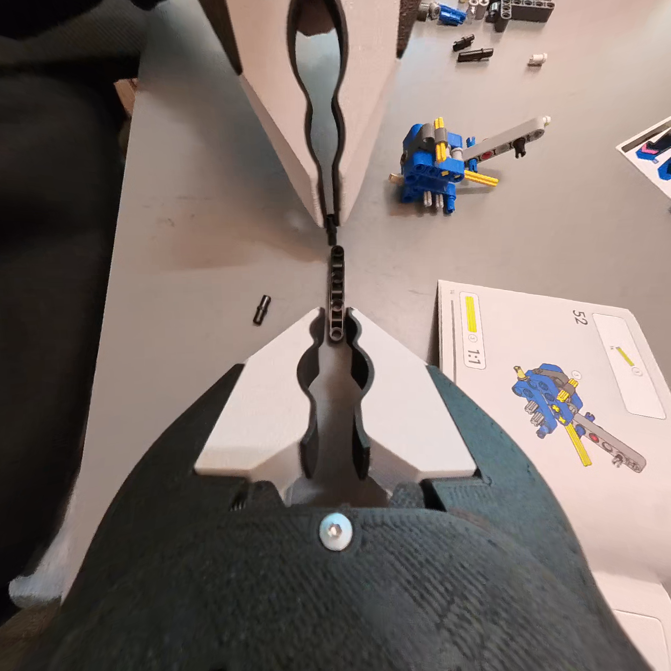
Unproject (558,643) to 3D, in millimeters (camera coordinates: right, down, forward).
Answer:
(30, 42, 38)

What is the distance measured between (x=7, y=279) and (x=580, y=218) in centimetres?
34.2

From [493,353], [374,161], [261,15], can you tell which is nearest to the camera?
[261,15]

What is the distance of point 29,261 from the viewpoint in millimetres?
169

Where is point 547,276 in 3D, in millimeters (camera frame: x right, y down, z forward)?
(121, -34, 161)

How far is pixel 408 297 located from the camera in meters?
0.159

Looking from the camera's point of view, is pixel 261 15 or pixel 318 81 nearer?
pixel 261 15

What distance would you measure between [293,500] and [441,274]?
0.468 feet

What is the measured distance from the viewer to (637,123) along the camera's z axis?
7.45 inches

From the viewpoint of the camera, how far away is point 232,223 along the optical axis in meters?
0.172

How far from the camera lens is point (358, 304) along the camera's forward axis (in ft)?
0.519

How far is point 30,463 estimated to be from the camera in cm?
16.4

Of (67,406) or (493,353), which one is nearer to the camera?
(493,353)

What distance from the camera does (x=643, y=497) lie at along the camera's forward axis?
4.43 inches

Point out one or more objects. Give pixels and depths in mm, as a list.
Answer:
- black holed lego beam [336, 290]: 156 mm
- short black pin [331, 230]: 147 mm
- open paper instruction booklet [544, 363]: 136 mm
- flat grey table [203, 203]: 176 mm
- loose small black connector peg [262, 309]: 153 mm

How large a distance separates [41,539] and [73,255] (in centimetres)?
18.2

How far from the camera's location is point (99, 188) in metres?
0.195

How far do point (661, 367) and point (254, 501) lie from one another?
0.677 ft
